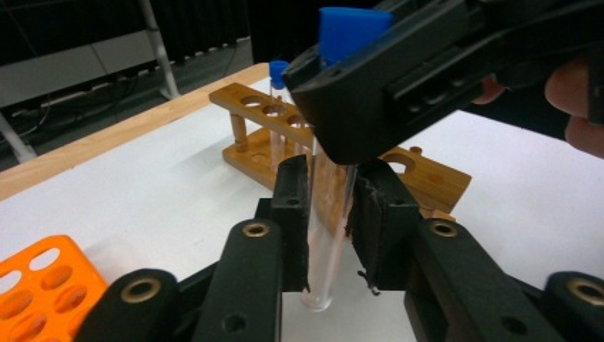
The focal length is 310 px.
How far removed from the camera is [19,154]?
136.0 centimetres

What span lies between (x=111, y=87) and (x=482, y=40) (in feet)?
7.645

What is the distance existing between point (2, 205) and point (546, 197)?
0.548m

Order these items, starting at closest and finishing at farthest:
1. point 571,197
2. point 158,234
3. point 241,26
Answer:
point 158,234
point 571,197
point 241,26

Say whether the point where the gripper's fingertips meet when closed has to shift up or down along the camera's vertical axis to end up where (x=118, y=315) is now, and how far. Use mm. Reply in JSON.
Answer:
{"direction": "down", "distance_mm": 16}

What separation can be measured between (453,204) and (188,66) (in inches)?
92.16

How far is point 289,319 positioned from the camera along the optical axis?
0.220 metres

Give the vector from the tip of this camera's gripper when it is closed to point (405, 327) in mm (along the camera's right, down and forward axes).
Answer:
(62, 100, 100)

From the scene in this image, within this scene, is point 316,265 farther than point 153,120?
No

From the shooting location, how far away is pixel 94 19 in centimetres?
167.4

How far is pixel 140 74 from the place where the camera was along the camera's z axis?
207.9 cm

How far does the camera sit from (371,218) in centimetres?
7.8

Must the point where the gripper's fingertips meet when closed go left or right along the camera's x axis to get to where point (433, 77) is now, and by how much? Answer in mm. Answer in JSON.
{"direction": "right", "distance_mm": 19}

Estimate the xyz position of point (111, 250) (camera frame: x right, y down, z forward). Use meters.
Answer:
(-0.167, 0.069, 0.269)

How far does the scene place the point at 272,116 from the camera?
28.2 centimetres

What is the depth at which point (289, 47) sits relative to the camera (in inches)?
54.77

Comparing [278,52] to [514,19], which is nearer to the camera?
[514,19]

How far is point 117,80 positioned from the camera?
78.28 inches

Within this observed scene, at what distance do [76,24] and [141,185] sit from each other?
1814 millimetres

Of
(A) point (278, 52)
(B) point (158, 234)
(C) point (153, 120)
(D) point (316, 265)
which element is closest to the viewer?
(D) point (316, 265)

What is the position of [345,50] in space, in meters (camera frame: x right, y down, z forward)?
(0.011, -0.030, 0.077)

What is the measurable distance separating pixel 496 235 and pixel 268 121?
0.731 ft

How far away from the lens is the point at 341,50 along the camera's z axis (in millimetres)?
78

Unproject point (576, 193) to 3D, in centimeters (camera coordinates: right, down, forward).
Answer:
(27.5, 2.1, 30.8)

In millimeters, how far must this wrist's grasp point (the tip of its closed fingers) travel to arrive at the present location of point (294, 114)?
166

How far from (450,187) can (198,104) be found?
0.426 meters
